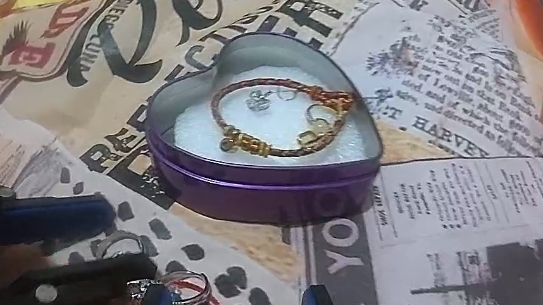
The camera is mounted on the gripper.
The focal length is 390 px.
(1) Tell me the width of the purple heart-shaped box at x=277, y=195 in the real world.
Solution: 9.8 centimetres
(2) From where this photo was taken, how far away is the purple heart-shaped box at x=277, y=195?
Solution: 15.6 centimetres
